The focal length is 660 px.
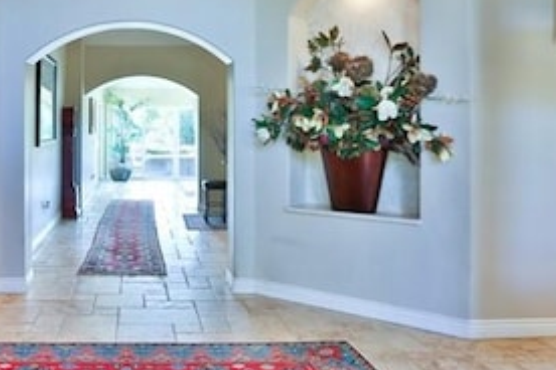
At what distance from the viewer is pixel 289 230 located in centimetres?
562

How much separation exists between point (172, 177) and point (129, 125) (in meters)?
1.90

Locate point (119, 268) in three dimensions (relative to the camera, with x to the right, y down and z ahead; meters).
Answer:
(-1.62, 0.86, 6.60)

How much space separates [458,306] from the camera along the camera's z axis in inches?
195

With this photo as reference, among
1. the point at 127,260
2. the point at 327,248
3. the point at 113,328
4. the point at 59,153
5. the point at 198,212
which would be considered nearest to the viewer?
the point at 113,328

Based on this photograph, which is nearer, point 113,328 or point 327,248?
point 113,328

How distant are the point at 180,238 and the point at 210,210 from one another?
69.3 inches

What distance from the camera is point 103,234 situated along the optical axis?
8.65 meters

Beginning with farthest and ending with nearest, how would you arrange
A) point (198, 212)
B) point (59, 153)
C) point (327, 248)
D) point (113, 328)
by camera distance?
point (198, 212)
point (59, 153)
point (327, 248)
point (113, 328)

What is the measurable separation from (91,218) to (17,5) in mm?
5456

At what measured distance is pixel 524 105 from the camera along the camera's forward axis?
4.94 m

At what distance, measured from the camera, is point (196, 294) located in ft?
18.7

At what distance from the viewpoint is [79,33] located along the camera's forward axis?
210 inches

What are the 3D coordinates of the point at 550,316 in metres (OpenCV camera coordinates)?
(1.80, 0.88, 5.12)

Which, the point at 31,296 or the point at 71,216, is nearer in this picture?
the point at 31,296

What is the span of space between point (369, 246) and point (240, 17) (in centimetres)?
214

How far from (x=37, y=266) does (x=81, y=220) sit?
3.51 meters

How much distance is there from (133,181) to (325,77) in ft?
41.3

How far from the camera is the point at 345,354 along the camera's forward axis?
435cm

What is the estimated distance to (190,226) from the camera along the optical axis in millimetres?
9862

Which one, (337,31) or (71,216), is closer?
(337,31)

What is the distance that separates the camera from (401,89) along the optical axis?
5.01 meters

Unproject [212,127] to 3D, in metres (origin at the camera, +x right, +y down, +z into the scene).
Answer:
(-1.25, -1.07, 12.22)
